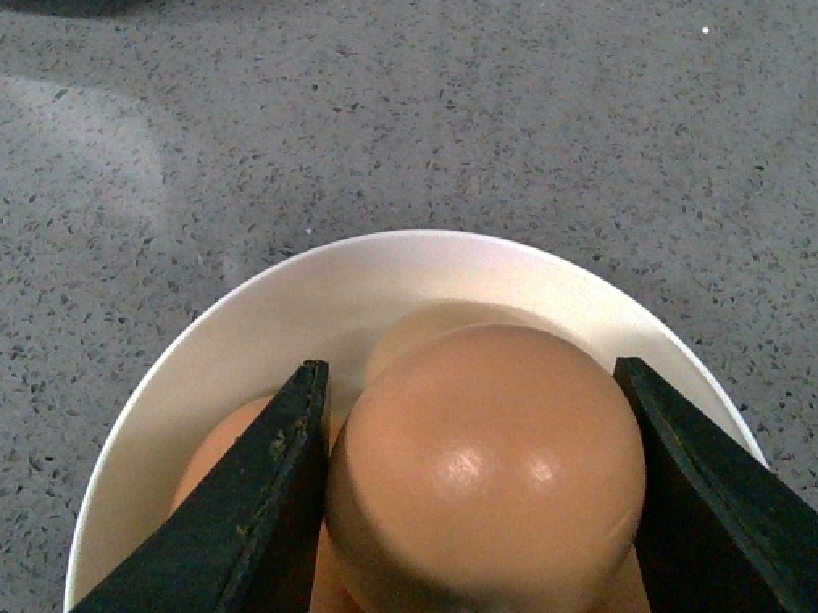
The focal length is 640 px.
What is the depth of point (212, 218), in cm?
20.2
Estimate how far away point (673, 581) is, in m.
0.078
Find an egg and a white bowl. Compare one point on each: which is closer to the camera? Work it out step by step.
Egg: at (488, 478), depth ≈ 7.3 cm
White bowl: at (323, 305), depth ≈ 13.9 cm
Compare the depths: 7.3 < 13.9
Answer: egg
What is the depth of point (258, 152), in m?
0.220
